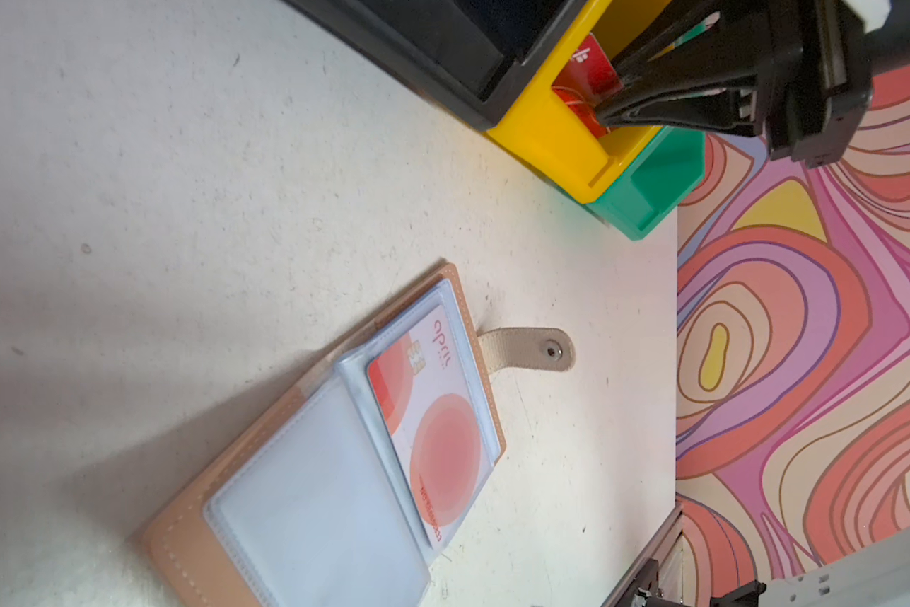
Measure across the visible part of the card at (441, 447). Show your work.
Actual size ≈ 8.5 cm
Edges: (403, 335), (464, 513)
Apparent size = √((464 − 403)² + (513 − 335)²) = 188 px
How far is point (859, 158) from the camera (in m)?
0.618
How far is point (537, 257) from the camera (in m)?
0.304
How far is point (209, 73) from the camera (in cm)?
13.1
